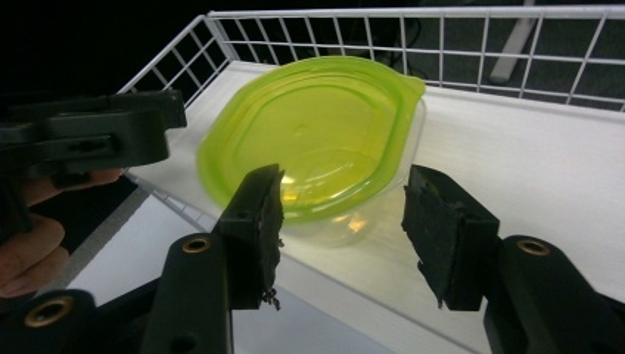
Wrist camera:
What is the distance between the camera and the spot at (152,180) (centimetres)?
26.3 centimetres.
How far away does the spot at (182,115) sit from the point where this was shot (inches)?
About 8.2 inches from the camera.
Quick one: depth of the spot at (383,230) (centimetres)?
17.8 centimetres from the camera.
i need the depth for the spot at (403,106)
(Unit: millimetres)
About 180 millimetres.
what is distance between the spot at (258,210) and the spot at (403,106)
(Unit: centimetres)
I'd say 12.9 centimetres.
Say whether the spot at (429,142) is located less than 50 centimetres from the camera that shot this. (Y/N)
Y
